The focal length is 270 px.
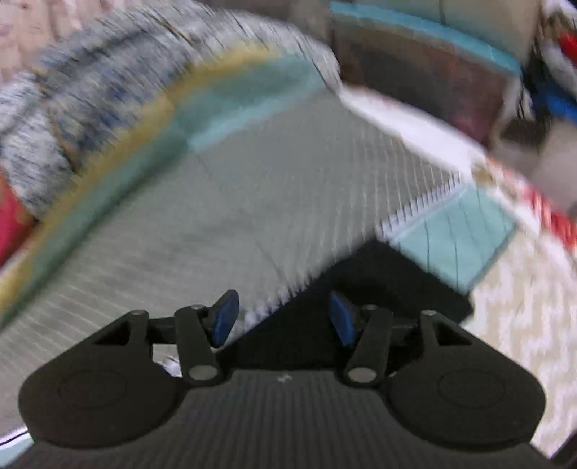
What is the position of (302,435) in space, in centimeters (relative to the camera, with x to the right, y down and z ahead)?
(0.4, 3.6, 3.8)

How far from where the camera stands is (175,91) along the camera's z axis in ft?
0.946

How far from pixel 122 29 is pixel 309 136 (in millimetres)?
383

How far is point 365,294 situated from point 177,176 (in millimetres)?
213

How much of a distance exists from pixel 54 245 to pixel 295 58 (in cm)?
40.1

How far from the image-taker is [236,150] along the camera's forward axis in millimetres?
281

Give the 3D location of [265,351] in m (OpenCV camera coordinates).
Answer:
(-0.009, 0.066, 0.139)

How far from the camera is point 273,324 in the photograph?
0.502ft

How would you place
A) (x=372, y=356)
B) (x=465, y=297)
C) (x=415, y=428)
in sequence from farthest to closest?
(x=465, y=297)
(x=372, y=356)
(x=415, y=428)

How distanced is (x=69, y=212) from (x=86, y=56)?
0.258 m

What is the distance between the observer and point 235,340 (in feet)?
0.478

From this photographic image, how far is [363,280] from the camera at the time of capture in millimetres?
164

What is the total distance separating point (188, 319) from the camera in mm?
82

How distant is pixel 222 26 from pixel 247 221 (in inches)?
13.01

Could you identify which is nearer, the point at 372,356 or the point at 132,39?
the point at 372,356

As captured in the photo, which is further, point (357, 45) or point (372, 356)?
point (357, 45)

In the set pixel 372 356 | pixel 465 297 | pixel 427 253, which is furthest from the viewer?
pixel 427 253

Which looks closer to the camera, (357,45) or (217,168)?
(217,168)

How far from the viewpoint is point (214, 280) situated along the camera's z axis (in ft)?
0.609

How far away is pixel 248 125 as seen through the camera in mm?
311

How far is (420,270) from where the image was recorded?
17.5 centimetres

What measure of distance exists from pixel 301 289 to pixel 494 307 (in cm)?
15.1

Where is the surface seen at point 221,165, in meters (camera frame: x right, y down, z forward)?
(-0.062, -0.069, 0.267)
